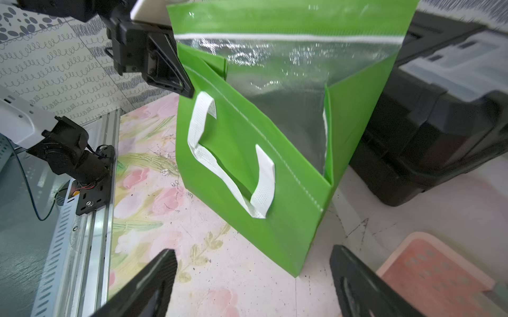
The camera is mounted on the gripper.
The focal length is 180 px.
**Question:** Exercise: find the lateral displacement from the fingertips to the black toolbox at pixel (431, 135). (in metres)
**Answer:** 0.186 m right.

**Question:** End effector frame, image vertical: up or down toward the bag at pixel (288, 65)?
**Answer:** Up.

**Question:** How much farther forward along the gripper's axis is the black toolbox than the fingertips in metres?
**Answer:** Approximately 0.113 m.

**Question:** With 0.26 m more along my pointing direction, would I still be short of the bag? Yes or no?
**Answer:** No.

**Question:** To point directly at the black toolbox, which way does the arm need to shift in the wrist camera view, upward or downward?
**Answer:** Up.

